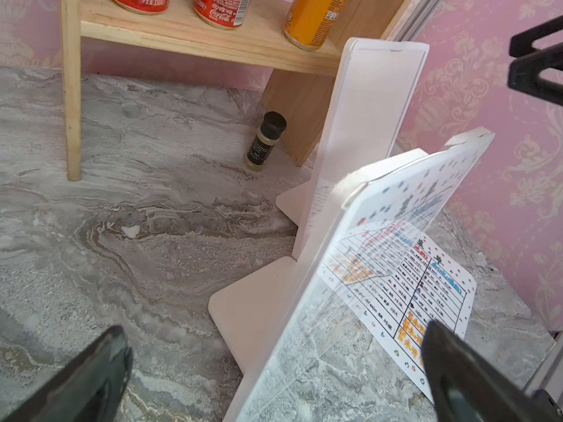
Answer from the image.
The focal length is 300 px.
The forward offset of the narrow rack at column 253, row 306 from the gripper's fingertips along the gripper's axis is 20.3 cm.
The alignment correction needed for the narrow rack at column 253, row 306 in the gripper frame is 2.9 cm to the left and 23.2 cm down.
